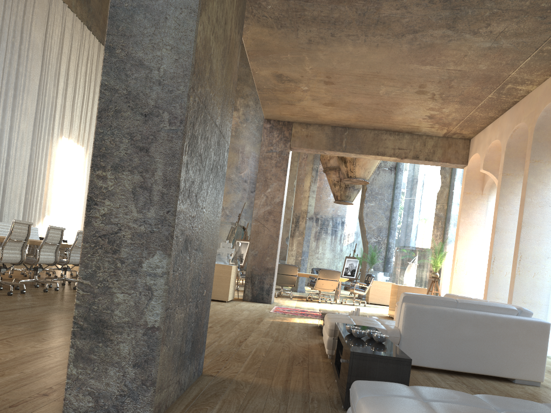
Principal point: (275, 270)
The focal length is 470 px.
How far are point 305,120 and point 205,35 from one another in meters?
7.59

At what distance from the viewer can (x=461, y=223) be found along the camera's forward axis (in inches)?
383

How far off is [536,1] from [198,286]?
185 inches

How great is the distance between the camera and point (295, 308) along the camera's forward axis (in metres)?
9.42

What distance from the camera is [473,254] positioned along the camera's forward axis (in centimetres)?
971

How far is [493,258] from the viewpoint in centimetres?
780

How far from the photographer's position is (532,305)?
6830 millimetres

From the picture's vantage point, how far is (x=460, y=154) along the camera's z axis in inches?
381

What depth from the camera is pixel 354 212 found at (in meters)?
23.8

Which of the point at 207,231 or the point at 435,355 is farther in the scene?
the point at 435,355

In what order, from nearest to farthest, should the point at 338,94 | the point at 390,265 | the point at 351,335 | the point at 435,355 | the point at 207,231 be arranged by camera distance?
1. the point at 207,231
2. the point at 351,335
3. the point at 435,355
4. the point at 338,94
5. the point at 390,265

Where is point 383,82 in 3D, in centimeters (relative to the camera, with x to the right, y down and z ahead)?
(168, -292, 735)

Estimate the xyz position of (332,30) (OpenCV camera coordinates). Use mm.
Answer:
(720, -3020, 5945)

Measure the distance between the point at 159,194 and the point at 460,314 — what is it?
3257mm

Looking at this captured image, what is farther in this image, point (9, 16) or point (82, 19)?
point (82, 19)

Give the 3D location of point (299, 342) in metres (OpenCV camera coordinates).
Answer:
(0.27, 0.81, 5.33)

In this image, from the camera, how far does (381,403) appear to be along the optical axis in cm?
178

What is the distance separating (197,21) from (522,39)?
16.4ft

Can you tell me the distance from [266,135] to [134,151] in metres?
8.01

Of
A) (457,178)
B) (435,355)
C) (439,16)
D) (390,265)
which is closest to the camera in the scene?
(435,355)

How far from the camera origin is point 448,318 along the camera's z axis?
445 centimetres

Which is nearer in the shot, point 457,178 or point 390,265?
point 457,178

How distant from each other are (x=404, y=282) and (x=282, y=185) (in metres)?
22.8
